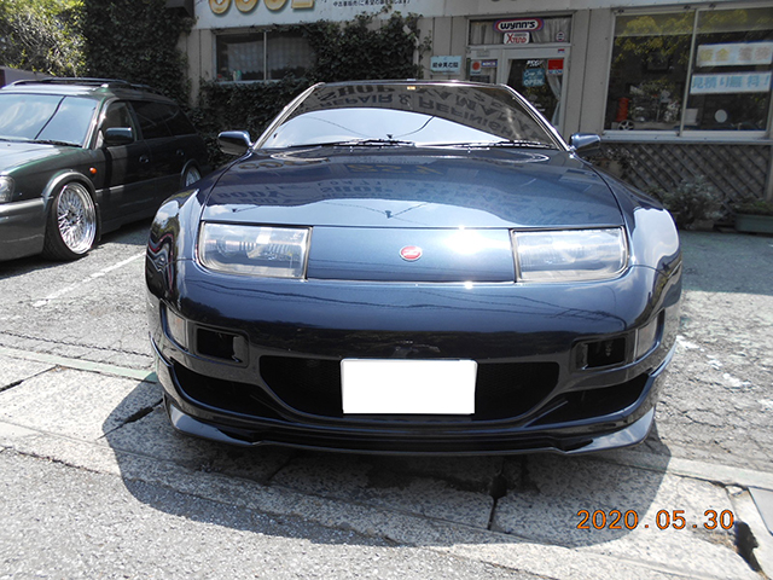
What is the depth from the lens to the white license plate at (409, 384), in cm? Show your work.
Edge pixels: (341, 387), (476, 388)
Real size across the line of sight ≈ 33.2 cm
Apparent size = √((476 - 341)² + (388 - 387)²) = 135 px
Focal length ≈ 580 px
Depth = focal length × real size / apparent size = 580 × 33.2 / 135 = 142.6 cm
